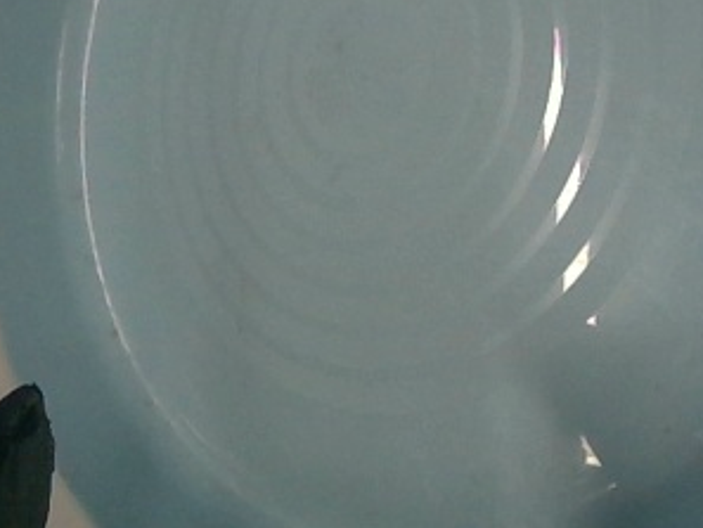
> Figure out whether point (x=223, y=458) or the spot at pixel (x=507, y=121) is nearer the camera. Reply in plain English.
From the camera's viewpoint, the closer of the spot at pixel (x=507, y=121) and point (x=223, y=458) is the spot at pixel (x=507, y=121).
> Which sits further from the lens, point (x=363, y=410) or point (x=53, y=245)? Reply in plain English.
Between point (x=363, y=410) and point (x=53, y=245), the one that lies farther from the camera is point (x=53, y=245).
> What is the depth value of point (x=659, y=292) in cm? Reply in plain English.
Point (x=659, y=292) appears at a camera distance of 12.3 cm.
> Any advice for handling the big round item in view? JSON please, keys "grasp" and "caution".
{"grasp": "back off to find the rim, then pinch it gently at the edge", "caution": "surface looks smooth and glossy, so it may slip and glare may upset depth readings"}
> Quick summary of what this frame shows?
A close-up of a shiny blue-grey round dish-like surface with faint concentric rings and bright glare streaks, with a dark tip poking in at the lower left.
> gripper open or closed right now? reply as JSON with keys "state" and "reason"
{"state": "unknown", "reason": "only one dark tip is visible at the lower left edge, so the gap can't be judged"}
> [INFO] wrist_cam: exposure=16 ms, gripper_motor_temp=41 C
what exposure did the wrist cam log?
16 ms
